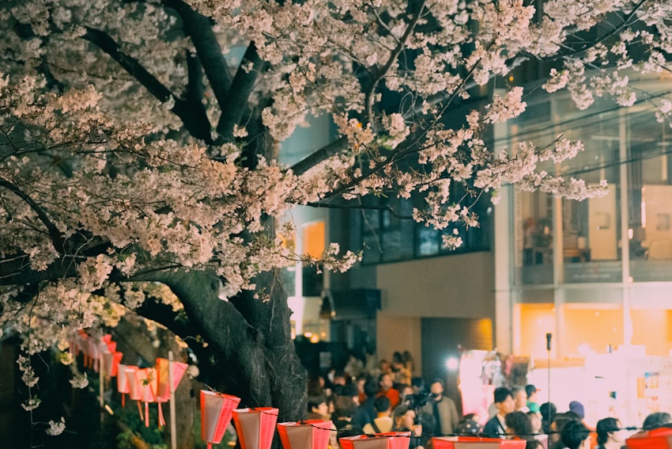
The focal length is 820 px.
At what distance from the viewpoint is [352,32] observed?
920 centimetres

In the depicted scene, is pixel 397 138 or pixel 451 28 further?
pixel 451 28

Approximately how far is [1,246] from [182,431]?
752 cm

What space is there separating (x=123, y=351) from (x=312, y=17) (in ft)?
48.8

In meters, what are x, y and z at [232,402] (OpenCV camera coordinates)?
(-1.07, 1.83, 8.45)

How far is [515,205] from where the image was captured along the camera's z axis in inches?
661

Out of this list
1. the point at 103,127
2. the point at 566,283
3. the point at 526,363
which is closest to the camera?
the point at 103,127

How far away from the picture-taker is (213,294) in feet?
27.6

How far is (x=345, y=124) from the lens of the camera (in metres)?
6.80

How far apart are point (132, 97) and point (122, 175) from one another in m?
1.23

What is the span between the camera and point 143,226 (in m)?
6.13

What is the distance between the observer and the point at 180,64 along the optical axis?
12.7m

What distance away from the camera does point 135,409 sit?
722 inches

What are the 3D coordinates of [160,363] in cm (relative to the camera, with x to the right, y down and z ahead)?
(-243, 192, 1137)

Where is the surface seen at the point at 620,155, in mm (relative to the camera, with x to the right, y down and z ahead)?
(5136, -1243, 14742)

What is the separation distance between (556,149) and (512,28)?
1.35m

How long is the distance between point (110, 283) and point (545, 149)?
4820 millimetres

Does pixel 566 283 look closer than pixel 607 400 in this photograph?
No

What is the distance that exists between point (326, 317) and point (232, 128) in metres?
15.7

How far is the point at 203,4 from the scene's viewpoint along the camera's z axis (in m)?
6.99

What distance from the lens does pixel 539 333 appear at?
54.5ft

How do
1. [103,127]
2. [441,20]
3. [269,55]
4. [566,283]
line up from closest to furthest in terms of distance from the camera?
1. [103,127]
2. [269,55]
3. [441,20]
4. [566,283]

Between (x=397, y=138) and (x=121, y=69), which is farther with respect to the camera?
(x=121, y=69)
